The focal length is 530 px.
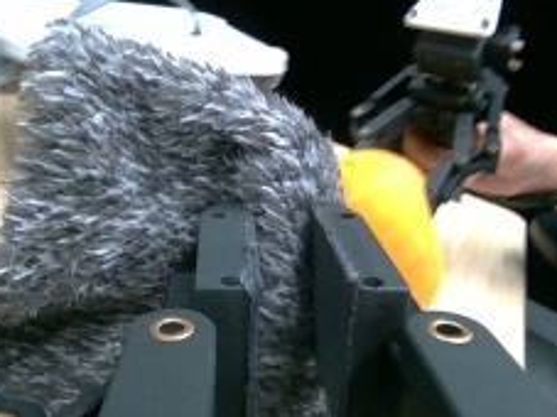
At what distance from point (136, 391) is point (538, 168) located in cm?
44.6

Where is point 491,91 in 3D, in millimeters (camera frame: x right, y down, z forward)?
(143, -79, 374)

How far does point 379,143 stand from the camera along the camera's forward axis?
38.0 cm

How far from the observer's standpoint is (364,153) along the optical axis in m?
0.32

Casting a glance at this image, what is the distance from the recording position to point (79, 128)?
0.324 feet

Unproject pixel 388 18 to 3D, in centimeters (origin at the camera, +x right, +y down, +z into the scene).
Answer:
(25.8, -45.0, 128.5)

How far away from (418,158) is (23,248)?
0.37 meters

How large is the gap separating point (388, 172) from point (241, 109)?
0.663 feet

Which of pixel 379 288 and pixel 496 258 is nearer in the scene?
pixel 379 288

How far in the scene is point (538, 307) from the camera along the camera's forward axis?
1483 mm

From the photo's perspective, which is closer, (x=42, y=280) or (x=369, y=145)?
(x=42, y=280)

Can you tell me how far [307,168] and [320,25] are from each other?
4.357 feet

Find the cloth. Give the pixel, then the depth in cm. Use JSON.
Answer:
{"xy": [128, 209], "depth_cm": 9.9}

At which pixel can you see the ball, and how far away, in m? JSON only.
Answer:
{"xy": [391, 219], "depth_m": 0.288}

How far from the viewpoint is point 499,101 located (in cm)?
36.7

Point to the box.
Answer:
(116, 25)

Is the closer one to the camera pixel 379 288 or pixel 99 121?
pixel 379 288

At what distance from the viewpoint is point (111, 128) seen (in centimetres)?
10.2

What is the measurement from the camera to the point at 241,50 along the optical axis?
0.46 m

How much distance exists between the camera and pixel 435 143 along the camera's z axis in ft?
1.37
